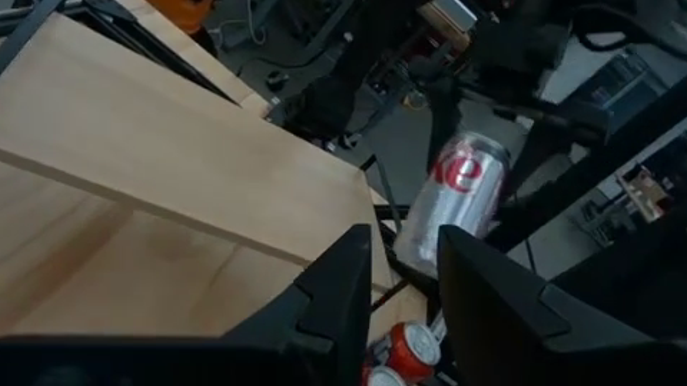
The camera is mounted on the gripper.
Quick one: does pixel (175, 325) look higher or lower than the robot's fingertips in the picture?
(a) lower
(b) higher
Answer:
(a)
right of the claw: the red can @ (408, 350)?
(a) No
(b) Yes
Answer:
(b)
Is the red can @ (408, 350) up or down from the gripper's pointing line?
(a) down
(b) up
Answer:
(a)
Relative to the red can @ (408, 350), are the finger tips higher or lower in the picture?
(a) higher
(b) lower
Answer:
(a)
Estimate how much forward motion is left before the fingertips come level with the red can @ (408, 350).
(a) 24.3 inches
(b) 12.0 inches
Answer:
(b)
